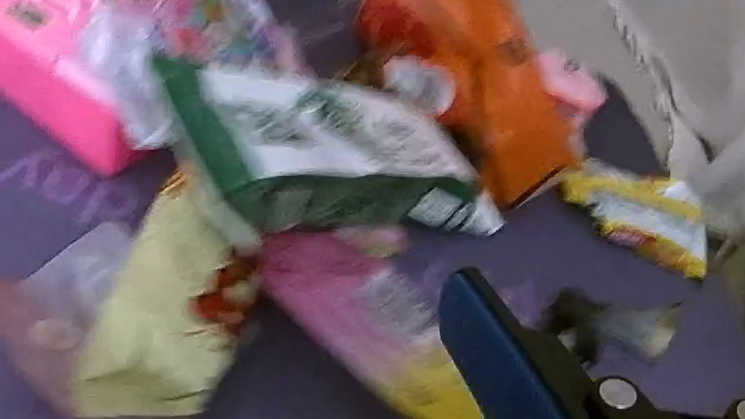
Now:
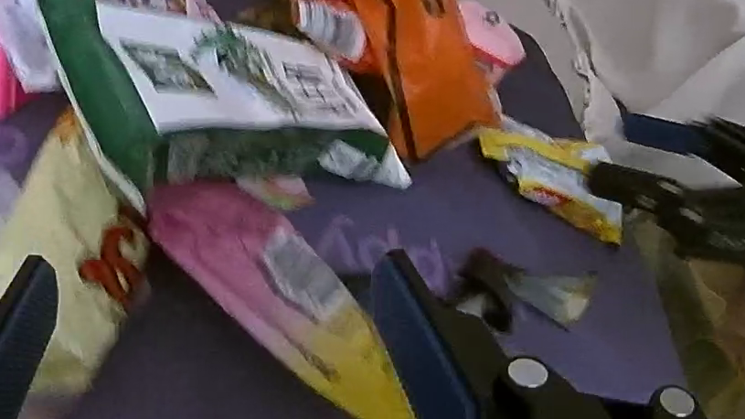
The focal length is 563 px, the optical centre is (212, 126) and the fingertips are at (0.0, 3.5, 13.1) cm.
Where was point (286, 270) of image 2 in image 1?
[382, 310]
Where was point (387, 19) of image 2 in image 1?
[472, 71]
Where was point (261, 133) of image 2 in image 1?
[359, 181]
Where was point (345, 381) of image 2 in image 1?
[436, 410]
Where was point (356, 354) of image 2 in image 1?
[447, 386]
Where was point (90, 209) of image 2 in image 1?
[201, 256]
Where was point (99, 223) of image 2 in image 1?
[209, 268]
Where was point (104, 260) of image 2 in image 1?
[214, 301]
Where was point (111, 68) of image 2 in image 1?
[219, 124]
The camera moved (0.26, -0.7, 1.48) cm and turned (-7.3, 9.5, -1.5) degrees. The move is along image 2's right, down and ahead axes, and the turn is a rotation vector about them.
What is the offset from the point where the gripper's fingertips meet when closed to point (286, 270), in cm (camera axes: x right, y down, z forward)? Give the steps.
In image 1: (382, 310)
Lens distortion: too large to triangulate
Depth ≈ 16.3 cm
Right of the camera = (x - centre x) × depth / focal length = (286 - 212) × 16.3 / 563 = 2.1 cm
Down from the camera = (y - centre y) × depth / focal length = (270 - 126) × 16.3 / 563 = 4.2 cm
Offset = (right, down, depth) - fingertips = (2.1, 4.2, 16.3) - (0.0, 3.5, 13.1) = (2.1, 0.7, 3.2) cm
If I closed now, would that point be between the fingertips? no
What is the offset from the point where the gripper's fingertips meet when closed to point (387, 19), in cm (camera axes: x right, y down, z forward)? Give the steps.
In image 1: (472, 71)
Lens distortion: too large to triangulate
Depth ≈ 23.8 cm
Right of the camera ≈ 7.7 cm
Down from the camera ≈ -4.7 cm
Offset = (right, down, depth) - fingertips = (7.7, -4.7, 23.8) - (0.0, 3.5, 13.1) = (7.7, -8.2, 10.7) cm
If I closed now, would that point be between the fingertips? no
